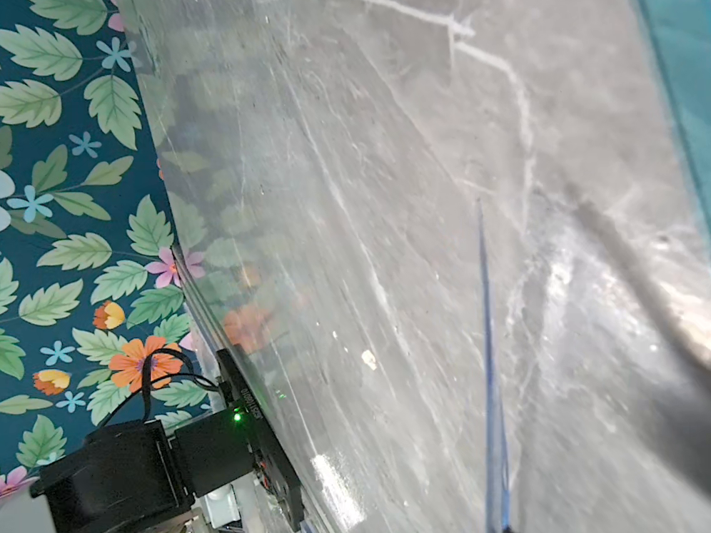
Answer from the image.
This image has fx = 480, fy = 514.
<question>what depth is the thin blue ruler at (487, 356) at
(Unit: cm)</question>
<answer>13.4 centimetres.</answer>
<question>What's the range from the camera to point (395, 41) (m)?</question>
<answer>0.139 metres.</answer>
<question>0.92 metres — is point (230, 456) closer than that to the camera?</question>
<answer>Yes.</answer>
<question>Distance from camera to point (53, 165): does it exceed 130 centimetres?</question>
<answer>No.</answer>
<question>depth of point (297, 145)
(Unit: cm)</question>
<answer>22.5 centimetres.</answer>
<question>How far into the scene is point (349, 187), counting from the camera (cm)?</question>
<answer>18.8 centimetres.</answer>
